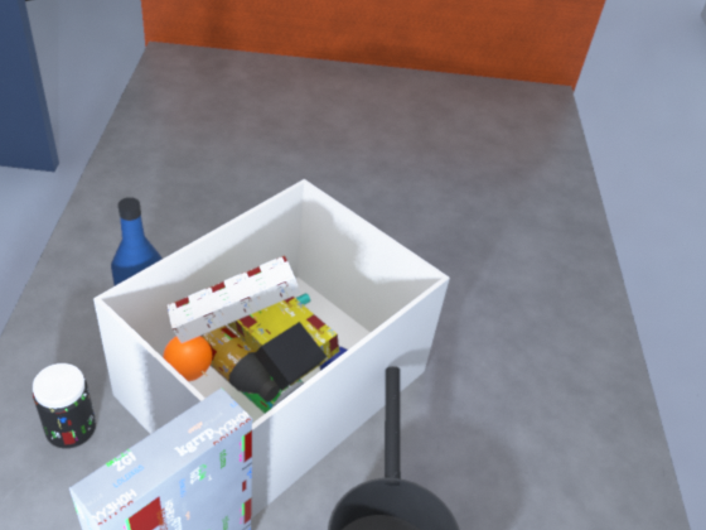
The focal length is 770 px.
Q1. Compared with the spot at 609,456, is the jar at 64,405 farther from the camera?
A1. No

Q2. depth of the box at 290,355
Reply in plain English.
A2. From the viewpoint of this photo, the box at 290,355 is 40.1 inches away.

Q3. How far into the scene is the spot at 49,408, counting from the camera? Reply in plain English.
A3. Looking through the camera, the spot at 49,408 is about 40.6 inches away.

